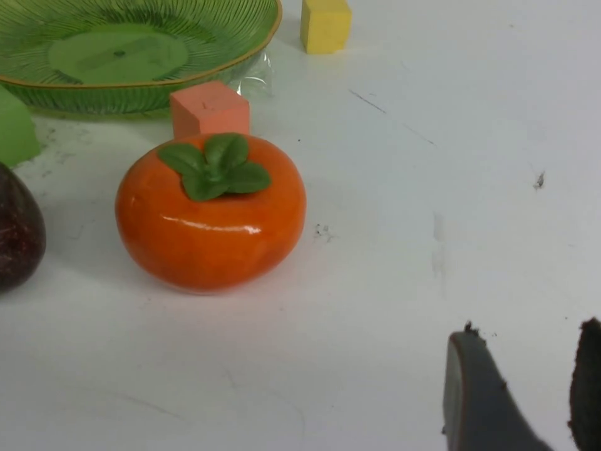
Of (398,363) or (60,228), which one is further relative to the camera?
(60,228)

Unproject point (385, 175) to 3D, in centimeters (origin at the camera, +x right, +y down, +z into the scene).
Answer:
(5.4, -3.2, 36.0)

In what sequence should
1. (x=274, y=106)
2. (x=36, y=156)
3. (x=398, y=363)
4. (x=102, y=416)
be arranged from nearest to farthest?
(x=102, y=416) → (x=398, y=363) → (x=36, y=156) → (x=274, y=106)

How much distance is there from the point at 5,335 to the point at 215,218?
10.8 centimetres

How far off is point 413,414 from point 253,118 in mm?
240

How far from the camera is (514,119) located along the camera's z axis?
42.0 centimetres

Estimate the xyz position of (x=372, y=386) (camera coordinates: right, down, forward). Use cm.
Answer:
(3.1, 7.0, 24.6)

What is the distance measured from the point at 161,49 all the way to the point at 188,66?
0.114 feet

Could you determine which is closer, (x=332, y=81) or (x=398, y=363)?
(x=398, y=363)

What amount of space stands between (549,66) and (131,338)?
0.415 meters

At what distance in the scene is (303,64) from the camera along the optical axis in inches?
18.22

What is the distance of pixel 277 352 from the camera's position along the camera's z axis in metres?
0.256

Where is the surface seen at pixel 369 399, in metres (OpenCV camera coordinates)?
(0.030, 0.075, 0.241)

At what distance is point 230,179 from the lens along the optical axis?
0.837 ft

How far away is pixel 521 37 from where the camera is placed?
526 mm

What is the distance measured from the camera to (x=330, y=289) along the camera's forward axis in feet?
0.939

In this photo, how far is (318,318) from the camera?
272 mm

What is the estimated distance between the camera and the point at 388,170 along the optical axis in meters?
0.364

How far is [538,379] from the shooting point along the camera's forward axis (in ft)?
0.834

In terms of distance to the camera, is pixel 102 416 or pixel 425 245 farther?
pixel 425 245

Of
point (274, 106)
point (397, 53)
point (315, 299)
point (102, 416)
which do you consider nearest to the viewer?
point (102, 416)

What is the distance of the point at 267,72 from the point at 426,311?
248mm

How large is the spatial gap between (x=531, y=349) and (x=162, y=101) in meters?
0.263
